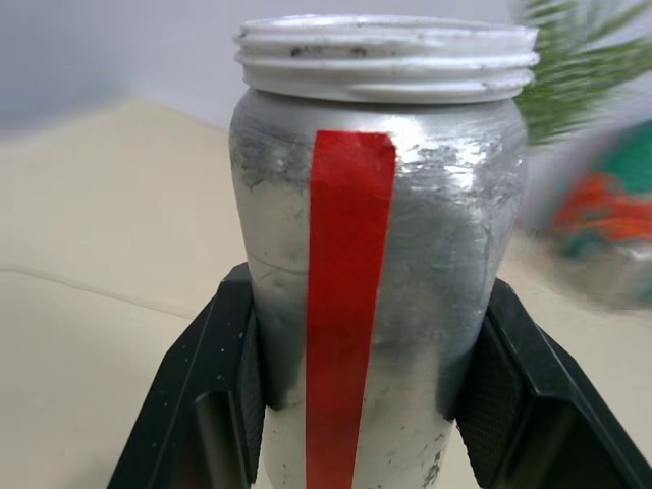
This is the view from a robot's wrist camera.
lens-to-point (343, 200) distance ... 5.4 centimeters.
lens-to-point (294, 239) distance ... 5.7 centimeters.
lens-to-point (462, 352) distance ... 6.7 centimeters.
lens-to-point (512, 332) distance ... 6.5 centimeters.
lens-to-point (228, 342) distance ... 6.5 centimeters.
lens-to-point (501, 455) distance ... 6.3 centimeters.
